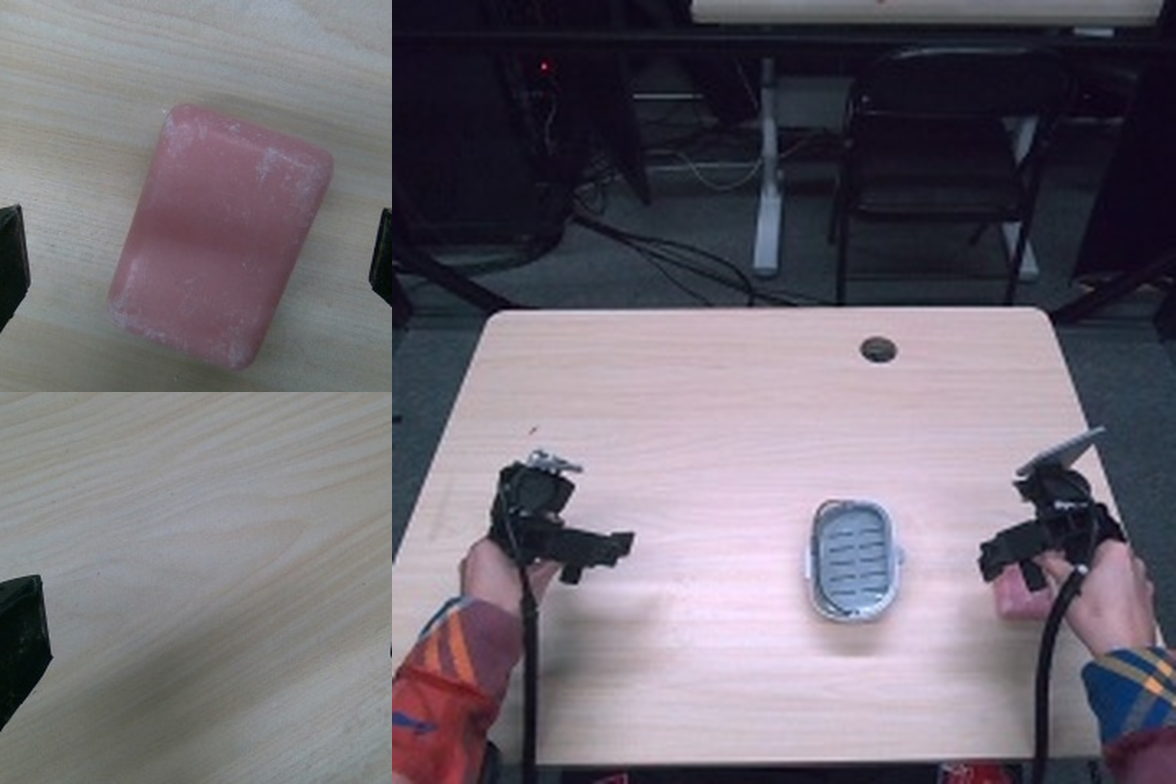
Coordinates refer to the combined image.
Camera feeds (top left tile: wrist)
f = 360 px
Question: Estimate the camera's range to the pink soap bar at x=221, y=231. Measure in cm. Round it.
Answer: ~11 cm

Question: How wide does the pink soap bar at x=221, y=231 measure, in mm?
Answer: ~52 mm

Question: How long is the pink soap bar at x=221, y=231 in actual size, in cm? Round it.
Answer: ~7 cm

